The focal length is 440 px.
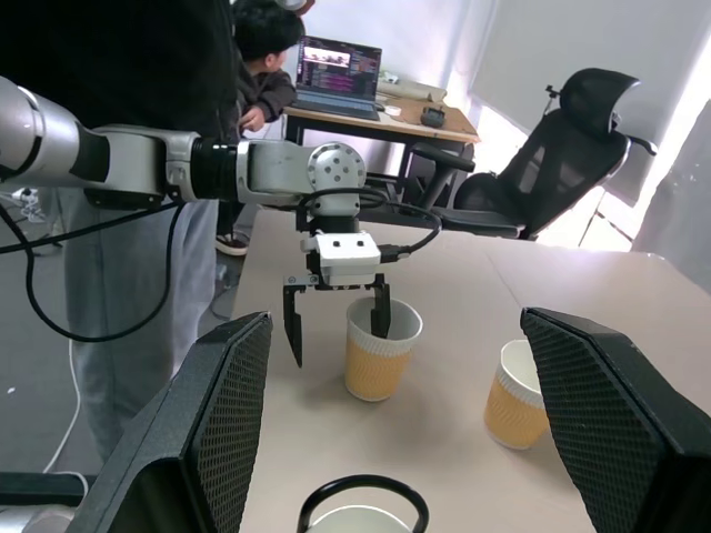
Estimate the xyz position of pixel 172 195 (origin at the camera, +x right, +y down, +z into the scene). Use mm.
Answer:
(-167, -69, 413)

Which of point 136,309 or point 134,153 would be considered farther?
point 136,309

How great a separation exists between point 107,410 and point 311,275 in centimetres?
63.2

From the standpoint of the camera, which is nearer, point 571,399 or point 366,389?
point 571,399

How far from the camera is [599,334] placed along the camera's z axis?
80 mm

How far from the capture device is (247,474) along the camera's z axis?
83 millimetres

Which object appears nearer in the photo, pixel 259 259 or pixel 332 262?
pixel 332 262

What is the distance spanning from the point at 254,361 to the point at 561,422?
0.063 meters

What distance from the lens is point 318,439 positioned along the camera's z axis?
39.5 cm

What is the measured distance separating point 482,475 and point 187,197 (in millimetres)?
372

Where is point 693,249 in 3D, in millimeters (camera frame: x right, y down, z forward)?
(686, -39, 864)

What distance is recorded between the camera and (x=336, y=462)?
1.241 feet

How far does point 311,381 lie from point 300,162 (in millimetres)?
218

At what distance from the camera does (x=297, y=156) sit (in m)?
0.403

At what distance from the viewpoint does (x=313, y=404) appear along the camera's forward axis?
1.395ft

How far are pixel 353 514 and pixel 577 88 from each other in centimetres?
112.2

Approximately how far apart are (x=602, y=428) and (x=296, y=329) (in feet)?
1.155

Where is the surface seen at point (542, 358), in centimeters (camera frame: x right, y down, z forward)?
(4.3, 2.0, 9.6)

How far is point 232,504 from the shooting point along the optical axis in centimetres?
7.4

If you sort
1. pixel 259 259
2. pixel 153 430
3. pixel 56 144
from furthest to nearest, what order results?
pixel 259 259, pixel 56 144, pixel 153 430

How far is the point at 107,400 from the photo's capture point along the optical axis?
795 millimetres

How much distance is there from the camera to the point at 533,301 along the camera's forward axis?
66.6cm

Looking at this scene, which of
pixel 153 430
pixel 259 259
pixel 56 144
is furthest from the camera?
pixel 259 259
